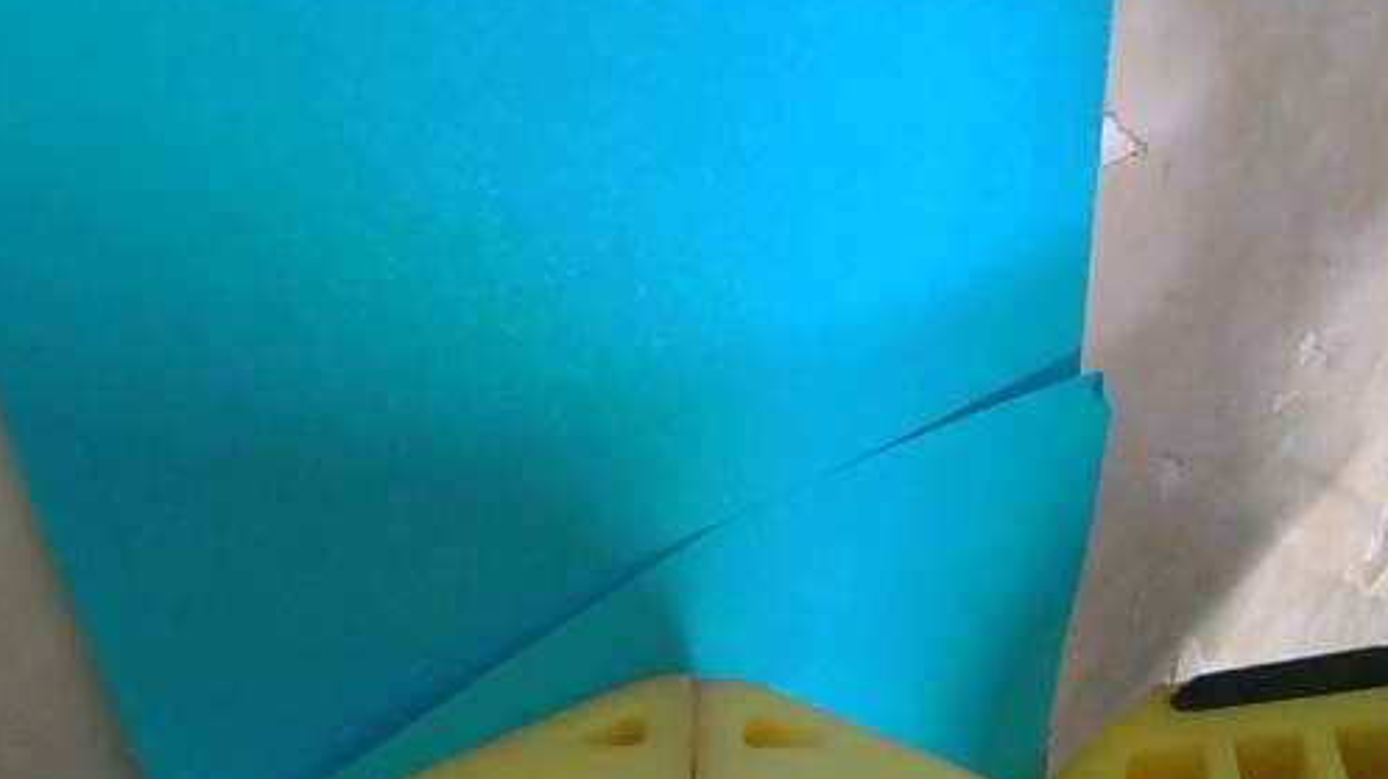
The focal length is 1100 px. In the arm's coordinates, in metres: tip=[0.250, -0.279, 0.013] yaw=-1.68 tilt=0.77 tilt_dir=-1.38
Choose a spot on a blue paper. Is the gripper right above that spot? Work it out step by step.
Blue paper: at (492, 107)
Going straight down, the gripper lands at: (689, 732)
Gap right in the picture ≈ -0.019 m
Gap up in the picture ≈ 0.052 m
Picture right, in the arm's axes = (cos(yaw), sin(yaw)) = (cos(-1.68), sin(-1.68)) = (-0.109, -0.994)
Picture up, in the arm's axes = (-sin(yaw), cos(yaw)) = (0.994, -0.109)
Move = gap right * picture right + gap up * picture up = -0.019 * (-0.109, -0.994) + 0.052 * (0.994, -0.109) = (0.054, 0.013) m
Target = tip + move = (0.250, -0.279) + (0.054, 0.013) = (0.304, -0.266) m
Length of the move = sqrt(0.054^2 + 0.013^2) = 0.056 m
Lined up (within 0.02 m)? 0.056 >= 0.02, so no
